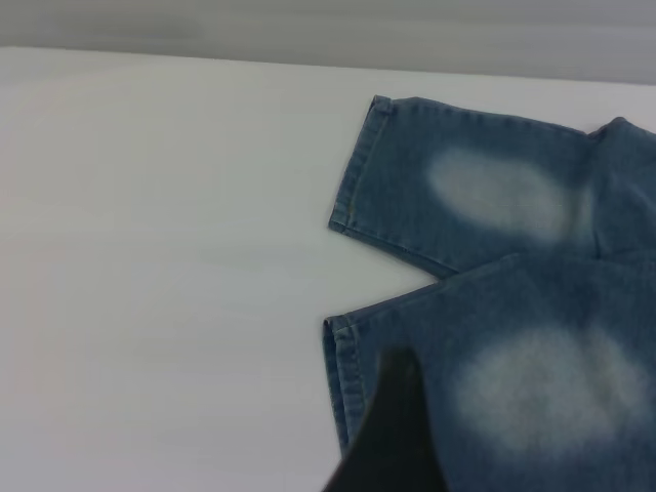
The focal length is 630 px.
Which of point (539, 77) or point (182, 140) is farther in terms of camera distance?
point (539, 77)

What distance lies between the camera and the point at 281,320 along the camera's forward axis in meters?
0.537

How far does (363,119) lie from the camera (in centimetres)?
67.2

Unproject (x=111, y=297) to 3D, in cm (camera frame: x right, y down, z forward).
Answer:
(-19.0, 3.8, 53.7)

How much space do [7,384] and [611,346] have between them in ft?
1.566

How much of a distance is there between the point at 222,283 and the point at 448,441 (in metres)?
0.231

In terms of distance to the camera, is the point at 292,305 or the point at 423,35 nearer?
the point at 292,305

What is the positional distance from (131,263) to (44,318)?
8.2 centimetres

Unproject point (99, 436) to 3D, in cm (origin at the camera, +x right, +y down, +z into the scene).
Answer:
(-17.6, 13.7, 47.4)

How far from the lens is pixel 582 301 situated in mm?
532

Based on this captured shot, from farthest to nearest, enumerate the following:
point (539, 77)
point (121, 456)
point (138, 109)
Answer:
point (539, 77) > point (138, 109) > point (121, 456)

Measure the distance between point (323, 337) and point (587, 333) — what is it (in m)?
0.217

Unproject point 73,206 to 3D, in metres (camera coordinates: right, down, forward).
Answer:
(-0.242, -0.043, 0.585)

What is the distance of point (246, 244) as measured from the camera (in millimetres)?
576

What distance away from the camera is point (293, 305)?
0.545 m

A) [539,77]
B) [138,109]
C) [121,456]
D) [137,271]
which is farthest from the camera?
[539,77]

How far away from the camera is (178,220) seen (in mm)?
585

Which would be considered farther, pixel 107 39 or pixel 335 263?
pixel 107 39

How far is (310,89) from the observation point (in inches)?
27.21

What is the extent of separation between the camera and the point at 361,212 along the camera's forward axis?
59.4 centimetres

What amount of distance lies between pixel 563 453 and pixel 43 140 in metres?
0.547

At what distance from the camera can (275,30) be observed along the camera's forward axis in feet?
2.387

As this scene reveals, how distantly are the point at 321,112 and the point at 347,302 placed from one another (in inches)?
9.16
